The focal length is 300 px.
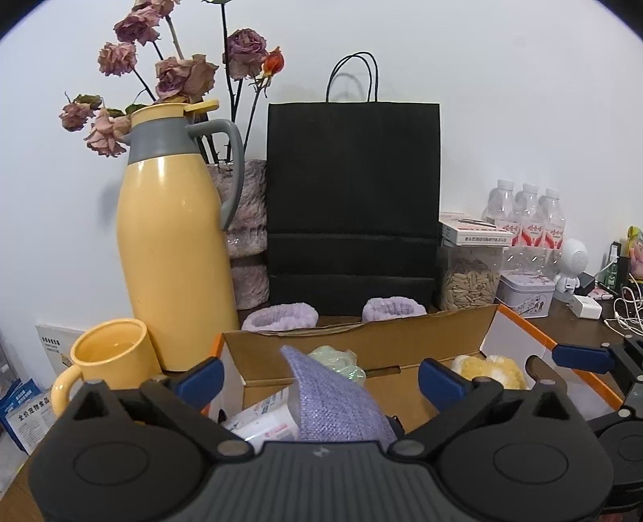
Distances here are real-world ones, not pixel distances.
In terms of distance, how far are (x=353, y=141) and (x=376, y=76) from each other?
0.173 metres

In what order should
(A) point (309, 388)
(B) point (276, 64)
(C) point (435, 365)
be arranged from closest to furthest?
(C) point (435, 365) → (A) point (309, 388) → (B) point (276, 64)

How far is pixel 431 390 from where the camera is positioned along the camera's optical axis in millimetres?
123

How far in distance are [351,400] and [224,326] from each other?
0.212 meters

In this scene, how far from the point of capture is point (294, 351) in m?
0.201

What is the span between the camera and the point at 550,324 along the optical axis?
404 millimetres

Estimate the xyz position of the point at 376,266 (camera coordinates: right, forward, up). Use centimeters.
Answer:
(8.1, 44.2, 3.6)

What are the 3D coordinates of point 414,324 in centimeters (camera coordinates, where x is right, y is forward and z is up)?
(10.0, 31.1, -3.8)

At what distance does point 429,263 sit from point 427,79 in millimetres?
342

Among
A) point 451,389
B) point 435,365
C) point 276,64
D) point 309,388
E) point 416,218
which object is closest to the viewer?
point 451,389

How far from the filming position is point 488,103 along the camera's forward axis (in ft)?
1.371

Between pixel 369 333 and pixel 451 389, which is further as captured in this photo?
pixel 369 333

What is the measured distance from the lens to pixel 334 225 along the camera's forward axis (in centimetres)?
42.9

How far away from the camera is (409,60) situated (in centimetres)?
40.5

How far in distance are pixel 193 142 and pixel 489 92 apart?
0.524 m

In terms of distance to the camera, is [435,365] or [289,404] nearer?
[435,365]

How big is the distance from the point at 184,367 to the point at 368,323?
0.729 ft

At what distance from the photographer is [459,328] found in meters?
0.326

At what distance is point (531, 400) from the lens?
0.236 ft

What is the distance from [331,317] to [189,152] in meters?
0.314

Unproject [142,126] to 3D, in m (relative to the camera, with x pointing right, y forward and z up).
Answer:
(-0.198, 0.247, 0.180)

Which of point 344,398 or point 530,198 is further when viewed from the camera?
point 530,198

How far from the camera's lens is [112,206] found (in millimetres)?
542
